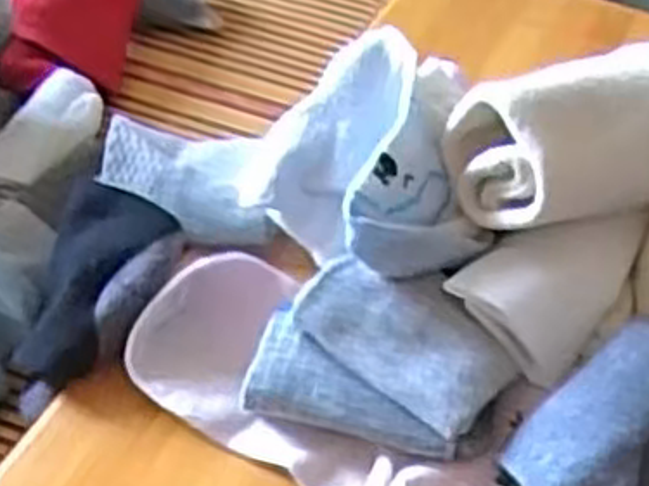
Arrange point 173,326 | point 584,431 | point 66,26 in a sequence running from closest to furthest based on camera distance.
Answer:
point 584,431
point 173,326
point 66,26

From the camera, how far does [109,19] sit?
65.7 cm

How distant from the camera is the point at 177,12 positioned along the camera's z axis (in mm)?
689

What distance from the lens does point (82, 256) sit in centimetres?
47.9

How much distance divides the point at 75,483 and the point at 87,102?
233 mm

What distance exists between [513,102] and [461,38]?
0.227 m

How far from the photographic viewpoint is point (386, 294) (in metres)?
0.443

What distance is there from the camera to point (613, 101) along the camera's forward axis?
1.412 ft

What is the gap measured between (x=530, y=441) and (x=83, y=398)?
17.6 centimetres

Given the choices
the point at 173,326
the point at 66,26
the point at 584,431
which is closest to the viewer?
the point at 584,431

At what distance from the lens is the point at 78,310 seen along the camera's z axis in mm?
461

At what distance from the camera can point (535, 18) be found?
0.643m

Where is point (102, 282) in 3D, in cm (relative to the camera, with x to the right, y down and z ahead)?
(-8.7, 1.6, 46.9)

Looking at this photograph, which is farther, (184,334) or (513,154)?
(184,334)

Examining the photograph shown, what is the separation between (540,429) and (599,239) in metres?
0.087

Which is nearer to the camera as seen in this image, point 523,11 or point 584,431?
point 584,431

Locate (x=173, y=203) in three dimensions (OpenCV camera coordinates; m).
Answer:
(-0.066, -0.017, 0.521)

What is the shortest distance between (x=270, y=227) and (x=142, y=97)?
179 mm

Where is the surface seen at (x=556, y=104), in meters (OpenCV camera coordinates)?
(0.083, -0.050, 0.421)

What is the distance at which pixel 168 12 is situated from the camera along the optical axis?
2.261 feet

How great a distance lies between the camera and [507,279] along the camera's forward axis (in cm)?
44.7

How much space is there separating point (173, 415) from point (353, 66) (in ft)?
0.508

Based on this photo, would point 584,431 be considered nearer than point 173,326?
Yes
